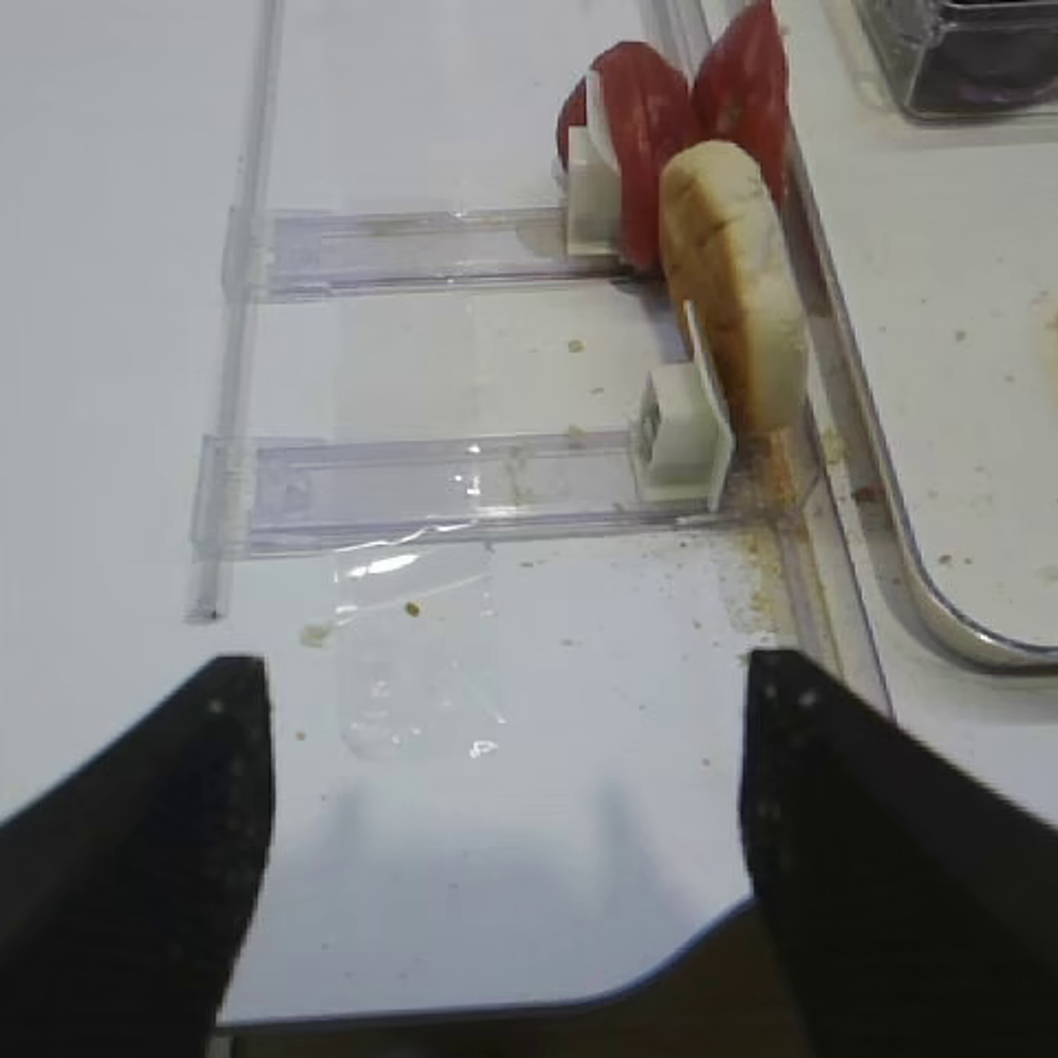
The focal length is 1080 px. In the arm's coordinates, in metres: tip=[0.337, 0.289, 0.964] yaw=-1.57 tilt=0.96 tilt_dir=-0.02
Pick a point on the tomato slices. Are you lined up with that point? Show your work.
Tomato slices: pixel (664, 113)
Where the gripper would land if lowered straight down: (488, 969)
Gap right in the image ≈ 0.056 m
Gap up in the image ≈ 0.236 m
Image right, in the arm's axes = (cos(yaw), sin(yaw)) = (cos(-1.57), sin(-1.57)) = (0.001, -1.000)
Image up, in the arm's axes = (-sin(yaw), cos(yaw)) = (1.000, 0.001)
Move = gap right · image right + gap up · image up = 0.056 · (0.001, -1.000) + 0.236 · (1.000, 0.001) = (0.236, -0.056) m
Goal = tip + move = (0.337, 0.289) + (0.236, -0.056) = (0.573, 0.233) m
Distance to move = √(0.236² + (-0.056)²) = 0.243 m
Lined up (within 0.02 m)? 0.243 ≥ 0.02, so no
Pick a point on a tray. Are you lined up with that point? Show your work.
Tray: pixel (940, 620)
Where the gripper would land if lowered straight down: (488, 969)
Gap right in the image ≈ 0.122 m
Gap up in the image ≈ 0.083 m
Image right, in the arm's axes = (cos(yaw), sin(yaw)) = (cos(-1.57), sin(-1.57)) = (0.001, -1.000)
Image up, in the arm's axes = (-sin(yaw), cos(yaw)) = (1.000, 0.001)
Move = gap right · image right + gap up · image up = 0.122 · (0.001, -1.000) + 0.083 · (1.000, 0.001) = (0.083, -0.122) m
Goal = tip + move = (0.337, 0.289) + (0.083, -0.122) = (0.420, 0.167) m
Distance to move = √(0.083² + (-0.122)²) = 0.148 m
Lined up (within 0.02 m)? 0.148 ≥ 0.02, so no
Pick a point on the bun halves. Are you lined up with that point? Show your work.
Bun halves: pixel (739, 309)
Where the gripper would land if lowered straight down: (488, 969)
Gap right in the image ≈ 0.063 m
Gap up in the image ≈ 0.138 m
Image right, in the arm's axes = (cos(yaw), sin(yaw)) = (cos(-1.57), sin(-1.57)) = (0.001, -1.000)
Image up, in the arm's axes = (-sin(yaw), cos(yaw)) = (1.000, 0.001)
Move = gap right · image right + gap up · image up = 0.063 · (0.001, -1.000) + 0.138 · (1.000, 0.001) = (0.138, -0.063) m
Goal = tip + move = (0.337, 0.289) + (0.138, -0.063) = (0.475, 0.226) m
Distance to move = √(0.138² + (-0.063)²) = 0.152 m
Lined up (within 0.02 m)? 0.152 ≥ 0.02, so no
